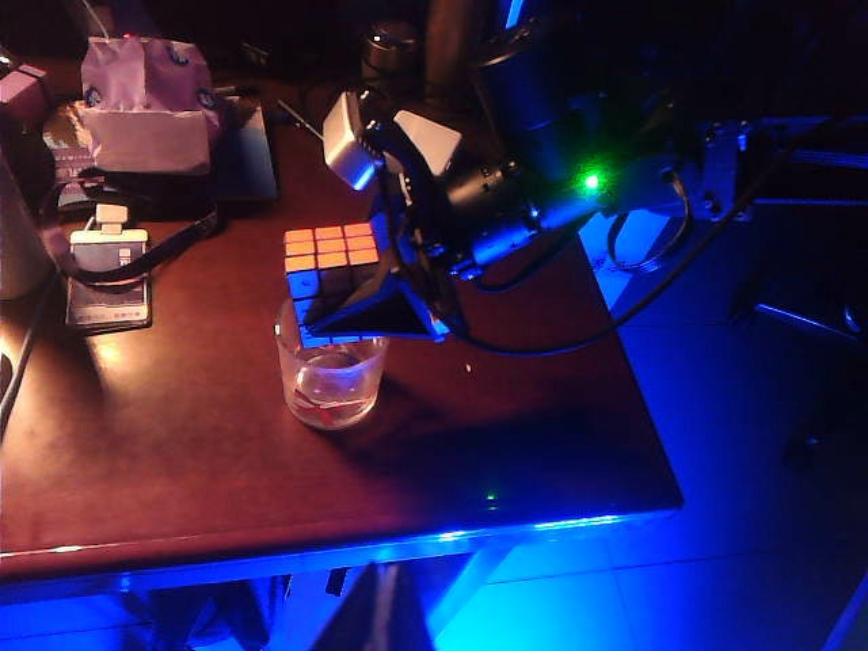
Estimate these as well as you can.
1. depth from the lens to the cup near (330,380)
42.4cm.
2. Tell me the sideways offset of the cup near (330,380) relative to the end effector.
7.3cm left.
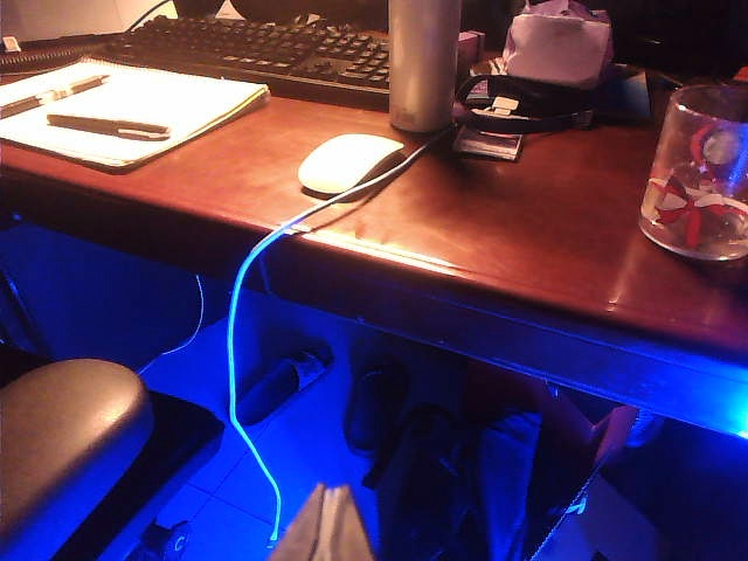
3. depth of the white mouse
45.1cm.
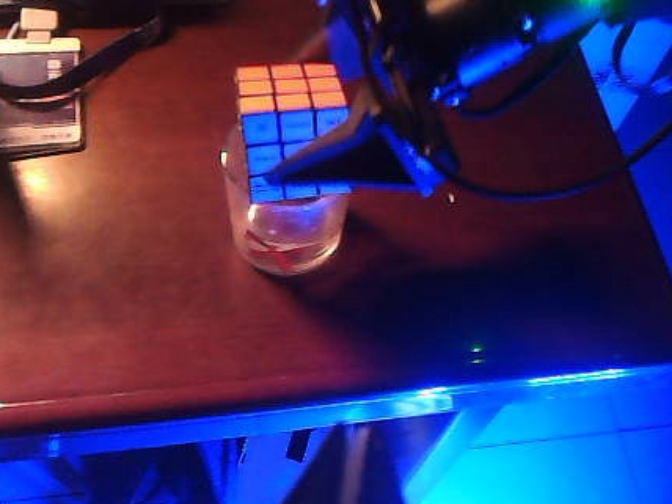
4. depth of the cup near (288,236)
44.2cm.
